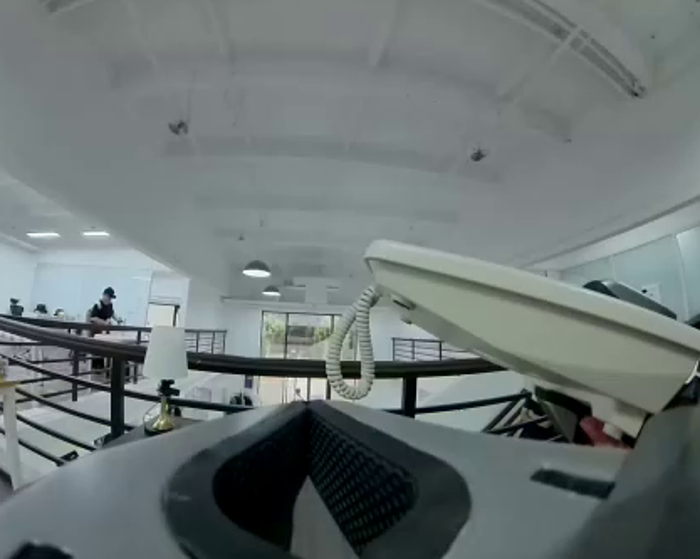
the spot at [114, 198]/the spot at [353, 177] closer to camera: spot at [114, 198]
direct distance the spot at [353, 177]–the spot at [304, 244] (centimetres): 219
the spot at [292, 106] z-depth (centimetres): 260
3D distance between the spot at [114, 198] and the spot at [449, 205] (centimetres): 541
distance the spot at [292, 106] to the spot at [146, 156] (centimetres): 214
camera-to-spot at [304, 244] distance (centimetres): 567
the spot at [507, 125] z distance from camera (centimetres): 284
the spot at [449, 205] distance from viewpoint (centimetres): 474
